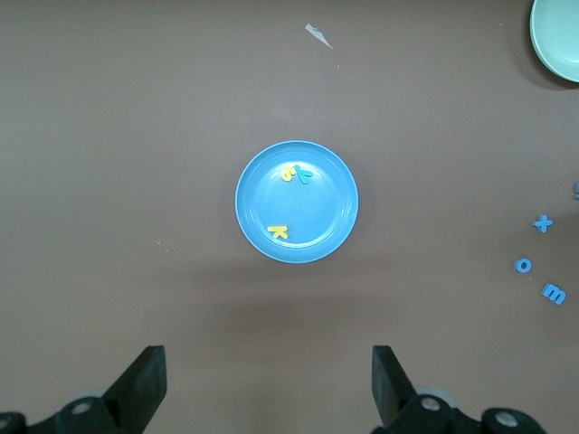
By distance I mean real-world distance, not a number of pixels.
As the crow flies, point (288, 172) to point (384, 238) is 19.8 centimeters.
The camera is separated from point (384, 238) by 59.5 centimeters.
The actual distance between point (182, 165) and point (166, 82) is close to 13.5 centimeters.
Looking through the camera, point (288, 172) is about 57.4 centimeters away.
